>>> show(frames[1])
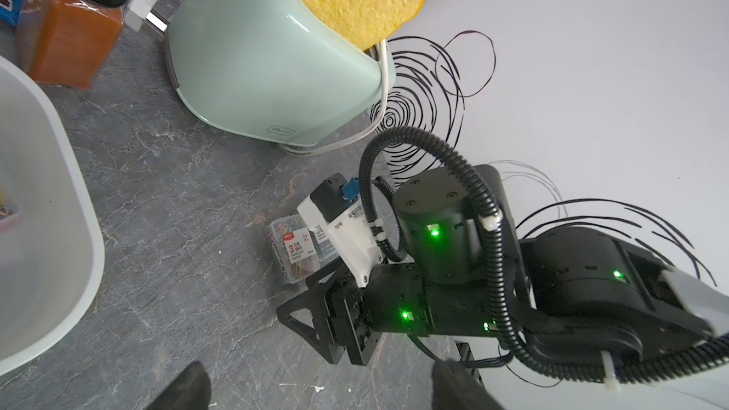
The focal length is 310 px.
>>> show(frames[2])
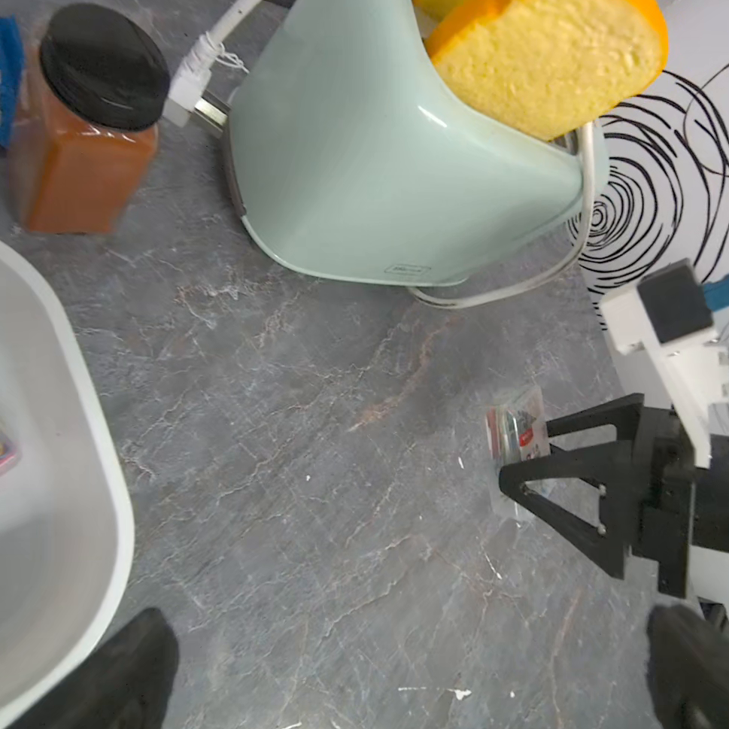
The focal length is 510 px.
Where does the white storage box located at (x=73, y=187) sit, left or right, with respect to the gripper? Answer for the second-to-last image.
left
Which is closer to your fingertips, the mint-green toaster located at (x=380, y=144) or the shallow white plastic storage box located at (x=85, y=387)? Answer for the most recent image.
shallow white plastic storage box
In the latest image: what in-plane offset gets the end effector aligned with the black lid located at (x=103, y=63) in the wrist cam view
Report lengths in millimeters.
left by 115, up by 90
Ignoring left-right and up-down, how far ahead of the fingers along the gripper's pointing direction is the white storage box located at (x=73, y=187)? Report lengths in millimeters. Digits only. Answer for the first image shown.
98
